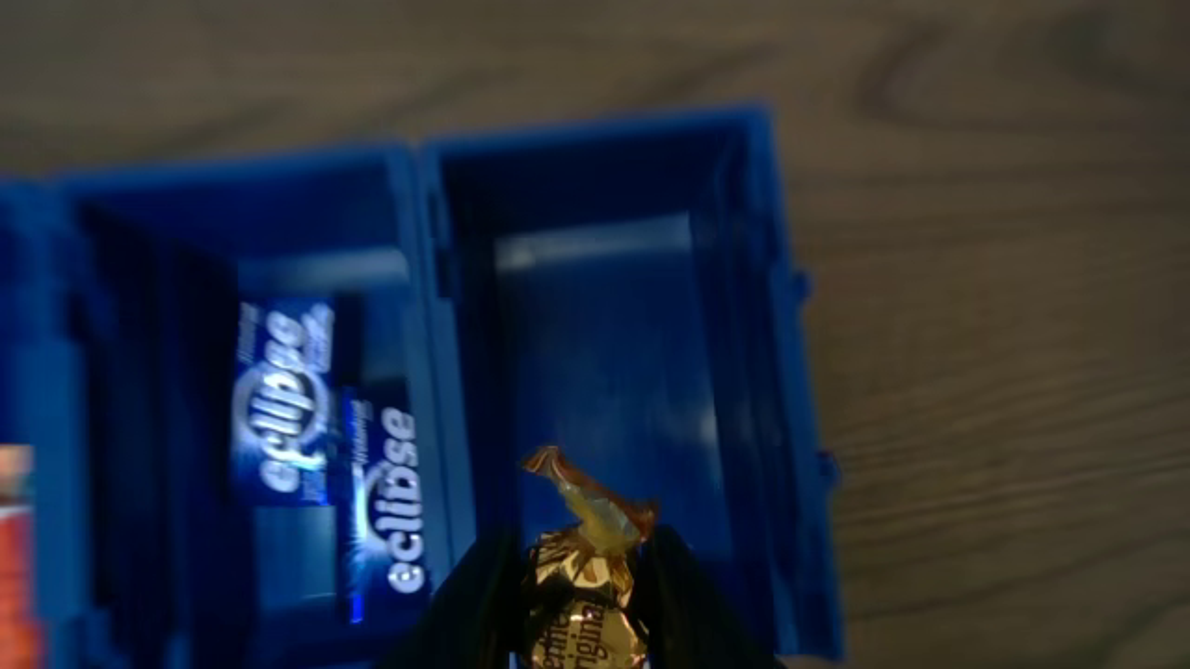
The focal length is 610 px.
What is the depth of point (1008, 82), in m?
0.27
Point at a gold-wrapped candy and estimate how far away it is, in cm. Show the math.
Position in the image: (592, 634)
Opposite edges: (530, 557), (634, 557)
Size in the image = 634 - 530 = 104 px
Actual size: about 1.4 cm
Depth = focal length * actual size / size in the image = 610 * 1.4 / 104 = 8.2 cm
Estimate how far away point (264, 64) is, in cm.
25.3
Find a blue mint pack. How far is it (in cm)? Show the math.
Position in the image: (287, 324)
Opposite edges: (280, 504), (284, 298)
Size in the image = sqrt((284 - 280)^2 + (504 - 298)^2) = 206 px
Actual size: about 7.2 cm
Depth = focal length * actual size / size in the image = 610 * 7.2 / 206 = 21.3 cm
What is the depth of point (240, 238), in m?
0.21
